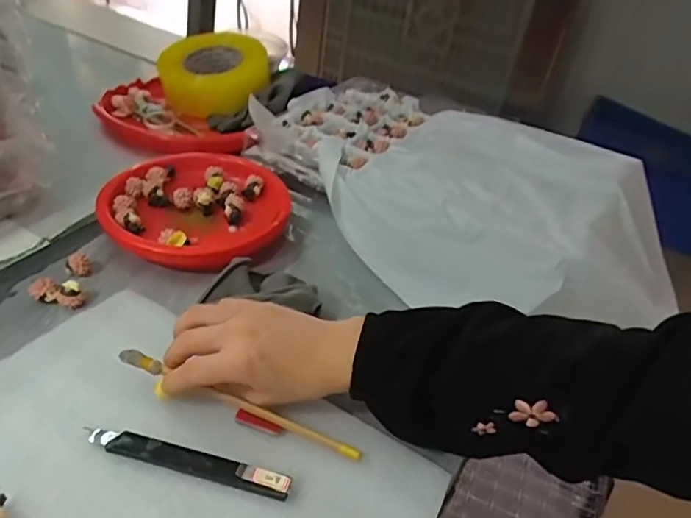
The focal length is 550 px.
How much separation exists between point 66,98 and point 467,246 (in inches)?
20.40

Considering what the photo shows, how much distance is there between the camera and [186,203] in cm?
56.7

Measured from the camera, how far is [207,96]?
0.79 m

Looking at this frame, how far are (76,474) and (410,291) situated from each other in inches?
11.91

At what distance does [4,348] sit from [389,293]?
32.1 centimetres

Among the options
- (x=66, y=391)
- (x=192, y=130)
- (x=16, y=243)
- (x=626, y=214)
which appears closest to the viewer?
(x=66, y=391)

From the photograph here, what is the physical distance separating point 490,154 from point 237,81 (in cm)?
37.8

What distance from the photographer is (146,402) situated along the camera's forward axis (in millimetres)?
388

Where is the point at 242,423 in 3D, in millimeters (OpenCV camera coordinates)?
(-72, 115, 388)

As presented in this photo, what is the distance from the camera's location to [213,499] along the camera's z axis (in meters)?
0.35

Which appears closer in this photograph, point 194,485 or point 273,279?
point 194,485

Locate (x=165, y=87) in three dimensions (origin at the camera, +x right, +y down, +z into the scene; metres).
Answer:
(-0.258, -0.246, 0.794)

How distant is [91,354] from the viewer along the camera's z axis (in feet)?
1.38

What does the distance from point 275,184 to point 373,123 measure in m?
0.19

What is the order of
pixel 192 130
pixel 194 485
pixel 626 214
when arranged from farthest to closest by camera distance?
pixel 192 130, pixel 626 214, pixel 194 485

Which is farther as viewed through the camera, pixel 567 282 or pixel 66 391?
pixel 567 282

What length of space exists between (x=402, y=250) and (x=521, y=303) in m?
0.12

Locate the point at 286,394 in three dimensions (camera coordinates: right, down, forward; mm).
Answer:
(-39, 90, 369)

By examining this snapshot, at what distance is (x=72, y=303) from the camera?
0.46 metres

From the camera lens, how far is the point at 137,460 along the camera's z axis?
0.36 meters

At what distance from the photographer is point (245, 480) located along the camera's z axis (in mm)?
348

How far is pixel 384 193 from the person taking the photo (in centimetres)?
57.1

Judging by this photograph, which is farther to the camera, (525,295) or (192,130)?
(192,130)
